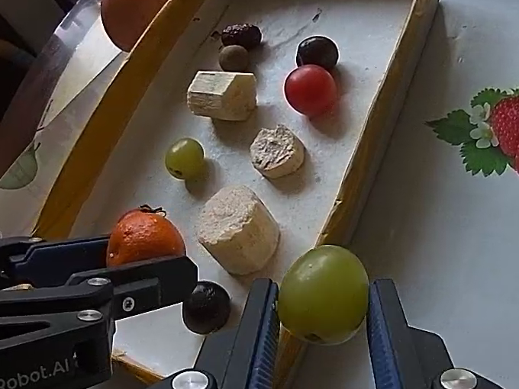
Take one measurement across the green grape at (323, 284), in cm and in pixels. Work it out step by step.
Physical size ≈ 2.6 cm
Edges: (319, 344), (327, 245)
Size in pixels = √((327 - 319)² + (344 - 245)²) = 99 px
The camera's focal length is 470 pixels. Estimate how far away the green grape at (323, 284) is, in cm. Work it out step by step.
Distance = focal length · physical size / size in pixels = 470 · 2.6 / 99 = 12.3 cm
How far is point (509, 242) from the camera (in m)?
0.206
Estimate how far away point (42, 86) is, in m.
0.522
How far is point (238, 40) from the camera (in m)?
0.326
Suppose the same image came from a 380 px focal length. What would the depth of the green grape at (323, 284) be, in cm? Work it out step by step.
Distance = focal length · physical size / size in pixels = 380 · 2.6 / 99 = 10.0 cm
